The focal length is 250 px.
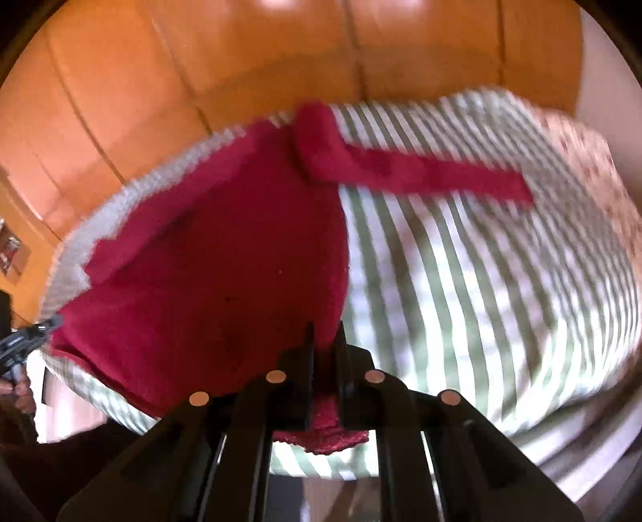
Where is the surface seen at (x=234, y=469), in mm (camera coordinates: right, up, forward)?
(-20, -46, 40)

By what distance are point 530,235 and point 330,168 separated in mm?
261

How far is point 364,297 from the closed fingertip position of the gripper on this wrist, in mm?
94

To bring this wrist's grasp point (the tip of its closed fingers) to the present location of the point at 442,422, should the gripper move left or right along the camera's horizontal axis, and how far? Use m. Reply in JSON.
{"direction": "right", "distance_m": 0.036}

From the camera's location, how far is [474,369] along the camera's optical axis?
16.2cm

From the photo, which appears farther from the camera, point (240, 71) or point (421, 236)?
point (240, 71)

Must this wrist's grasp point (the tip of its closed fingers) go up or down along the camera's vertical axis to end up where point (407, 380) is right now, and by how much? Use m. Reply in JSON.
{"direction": "down", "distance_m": 0.047}

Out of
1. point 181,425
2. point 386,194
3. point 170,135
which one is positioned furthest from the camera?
point 170,135

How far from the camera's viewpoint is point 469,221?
236 mm

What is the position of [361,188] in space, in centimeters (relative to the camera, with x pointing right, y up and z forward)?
(5.0, 9.7, 28.8)

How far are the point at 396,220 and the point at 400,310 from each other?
10.6 centimetres

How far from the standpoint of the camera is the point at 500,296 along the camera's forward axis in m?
0.185

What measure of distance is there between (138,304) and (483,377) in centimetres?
34.0

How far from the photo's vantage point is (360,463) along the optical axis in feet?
0.480

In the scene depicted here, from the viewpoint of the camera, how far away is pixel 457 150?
0.316 meters

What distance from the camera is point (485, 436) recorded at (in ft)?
0.147

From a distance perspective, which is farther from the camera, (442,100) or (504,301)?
(442,100)

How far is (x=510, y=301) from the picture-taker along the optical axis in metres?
0.179

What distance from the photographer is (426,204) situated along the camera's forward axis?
0.841 feet

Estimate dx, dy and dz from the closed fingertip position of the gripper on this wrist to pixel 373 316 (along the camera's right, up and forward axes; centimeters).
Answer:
(4.3, -0.4, 7.1)

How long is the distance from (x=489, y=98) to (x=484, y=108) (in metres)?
0.028

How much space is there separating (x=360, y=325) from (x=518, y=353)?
15.0 centimetres

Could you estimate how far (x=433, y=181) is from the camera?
26.9 centimetres

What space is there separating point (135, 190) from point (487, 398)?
0.768 m

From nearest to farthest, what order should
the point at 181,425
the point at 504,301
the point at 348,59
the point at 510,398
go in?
the point at 181,425
the point at 510,398
the point at 504,301
the point at 348,59

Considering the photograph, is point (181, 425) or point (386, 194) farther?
point (386, 194)

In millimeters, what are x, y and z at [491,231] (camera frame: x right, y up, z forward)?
(193, 41, 228)
